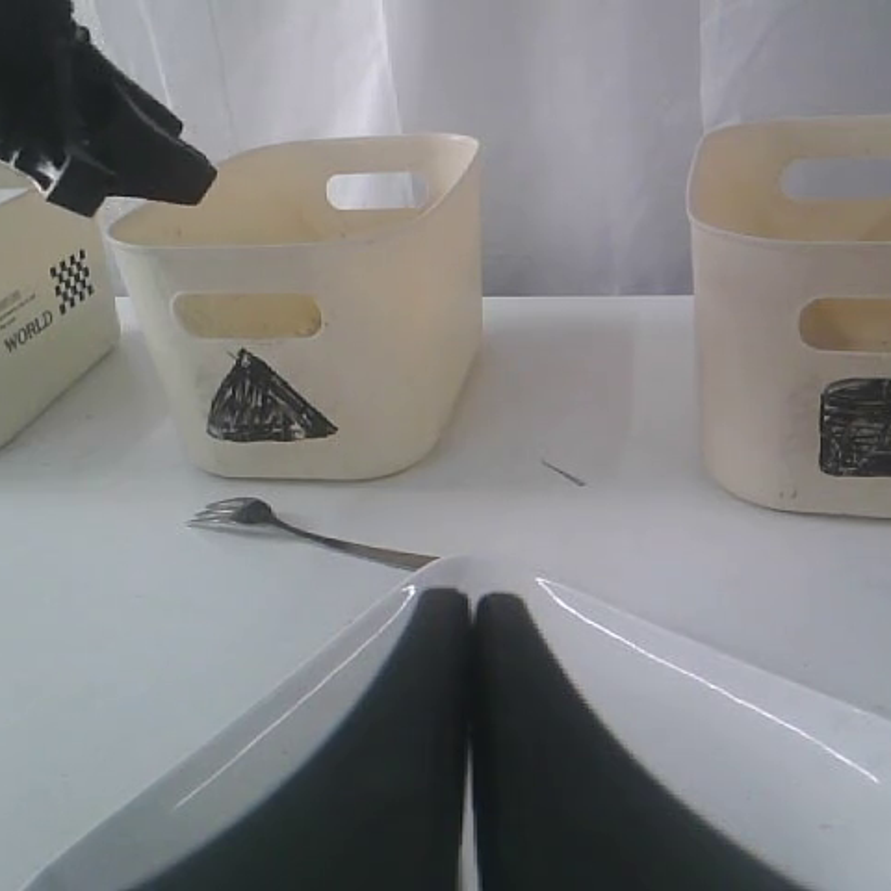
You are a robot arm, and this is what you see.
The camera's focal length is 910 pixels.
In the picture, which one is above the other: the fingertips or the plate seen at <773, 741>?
The fingertips appear above the plate seen at <773, 741> in the picture.
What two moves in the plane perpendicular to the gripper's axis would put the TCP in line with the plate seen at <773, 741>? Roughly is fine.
It's 11 centimetres right and 16 centimetres down.
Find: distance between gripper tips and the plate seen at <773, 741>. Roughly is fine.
Looks like 25 centimetres.
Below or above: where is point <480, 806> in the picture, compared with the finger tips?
Point <480, 806> appears below the finger tips in the picture.
